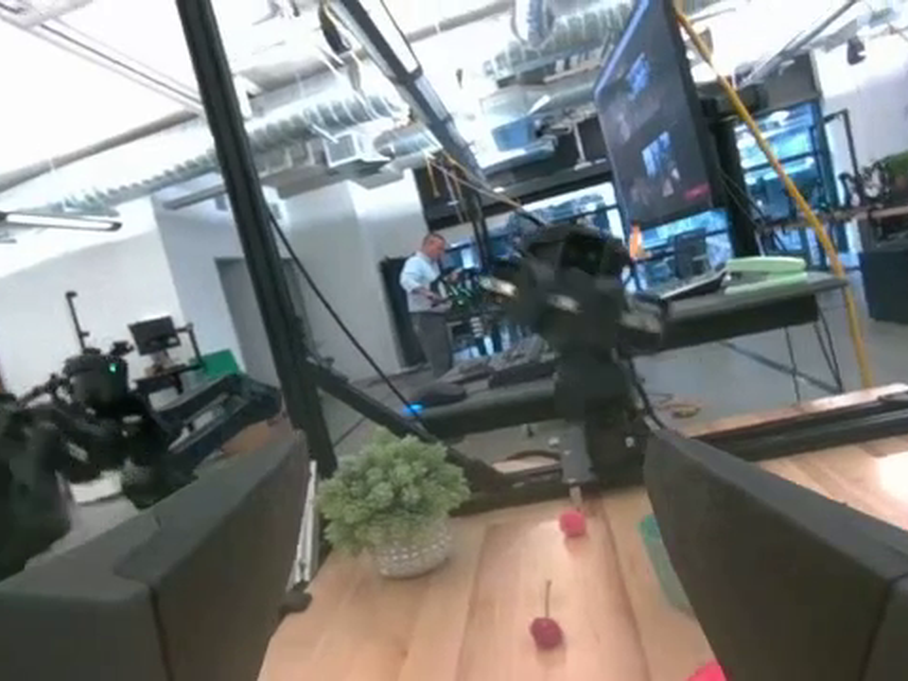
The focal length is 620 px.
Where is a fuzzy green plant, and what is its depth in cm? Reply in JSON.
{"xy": [392, 490], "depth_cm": 59.3}
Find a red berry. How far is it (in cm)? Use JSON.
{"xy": [574, 526], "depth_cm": 62.8}
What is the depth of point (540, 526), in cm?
67.5
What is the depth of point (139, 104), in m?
4.519
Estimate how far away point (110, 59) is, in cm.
380.7
